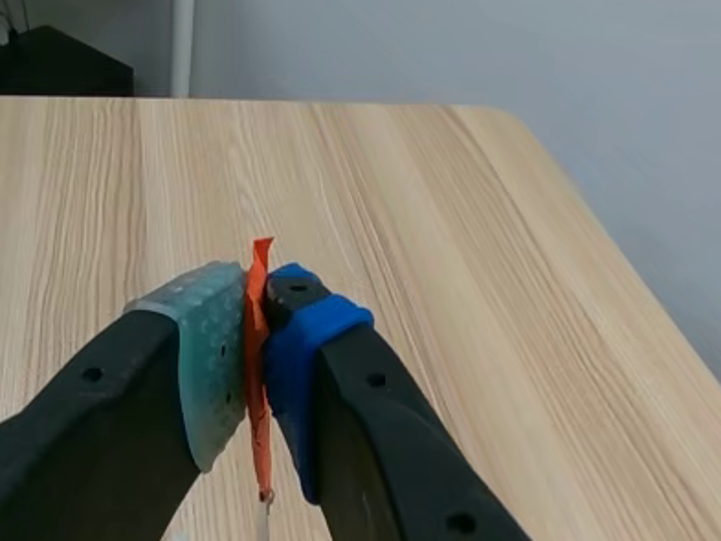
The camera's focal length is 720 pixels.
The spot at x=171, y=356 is 28.7 centimetres above the table.
